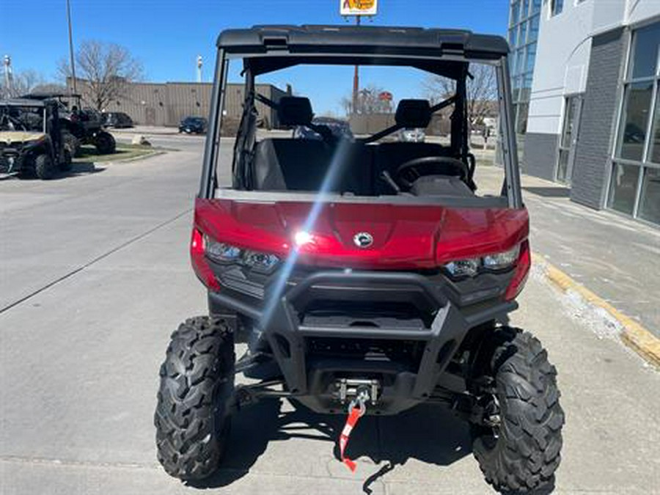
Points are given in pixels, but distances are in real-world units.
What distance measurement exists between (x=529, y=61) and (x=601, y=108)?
29.4 ft

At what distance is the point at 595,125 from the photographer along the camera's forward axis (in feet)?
36.2

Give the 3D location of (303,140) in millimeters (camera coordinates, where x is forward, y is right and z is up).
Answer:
(3682, -171, 702)

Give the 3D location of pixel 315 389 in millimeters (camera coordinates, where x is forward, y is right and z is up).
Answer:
(2449, -62, -617)

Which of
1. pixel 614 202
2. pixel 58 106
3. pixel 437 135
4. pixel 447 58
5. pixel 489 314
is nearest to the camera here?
pixel 489 314

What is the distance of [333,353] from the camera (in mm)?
2500

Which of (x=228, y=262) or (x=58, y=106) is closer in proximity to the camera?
(x=228, y=262)

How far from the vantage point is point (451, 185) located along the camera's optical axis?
3197 millimetres

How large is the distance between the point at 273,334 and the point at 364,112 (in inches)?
108

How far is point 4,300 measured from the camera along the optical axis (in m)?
5.15

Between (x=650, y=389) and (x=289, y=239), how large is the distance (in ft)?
9.81

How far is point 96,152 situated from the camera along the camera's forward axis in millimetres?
23109

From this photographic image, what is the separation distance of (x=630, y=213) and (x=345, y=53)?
28.5 ft

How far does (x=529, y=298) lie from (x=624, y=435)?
8.23 ft

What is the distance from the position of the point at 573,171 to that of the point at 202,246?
1158 centimetres

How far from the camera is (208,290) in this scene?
8.45 ft

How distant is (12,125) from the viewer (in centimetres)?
1504

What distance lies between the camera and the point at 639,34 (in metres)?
9.86

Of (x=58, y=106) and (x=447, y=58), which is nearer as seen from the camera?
(x=447, y=58)

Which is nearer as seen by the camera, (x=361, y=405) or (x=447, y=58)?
(x=361, y=405)

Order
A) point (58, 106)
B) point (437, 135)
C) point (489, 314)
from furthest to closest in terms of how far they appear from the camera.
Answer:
point (58, 106)
point (437, 135)
point (489, 314)

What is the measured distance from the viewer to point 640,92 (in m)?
9.67

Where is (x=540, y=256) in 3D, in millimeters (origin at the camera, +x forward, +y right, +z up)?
(7031, 2640, -110)
